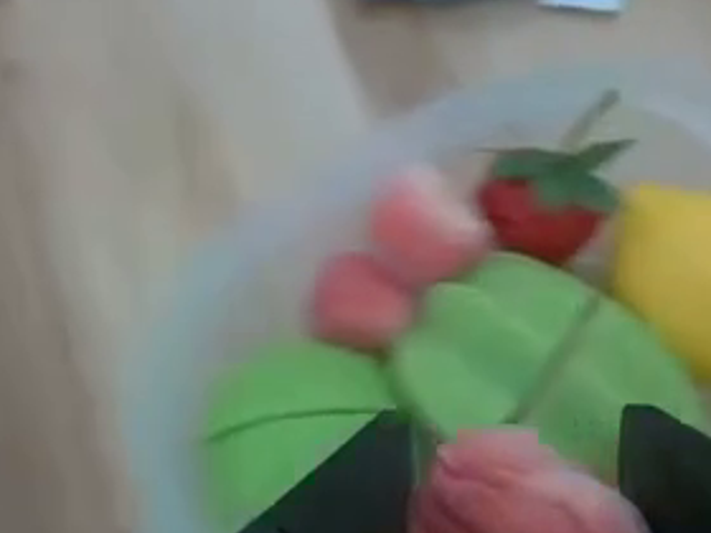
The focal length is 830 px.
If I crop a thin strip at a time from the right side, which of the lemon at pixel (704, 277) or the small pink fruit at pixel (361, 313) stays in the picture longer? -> The small pink fruit.
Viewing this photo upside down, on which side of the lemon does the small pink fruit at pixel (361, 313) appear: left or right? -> Right.
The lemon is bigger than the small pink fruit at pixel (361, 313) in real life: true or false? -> True.
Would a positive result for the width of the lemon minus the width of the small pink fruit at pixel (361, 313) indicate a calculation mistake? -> No.
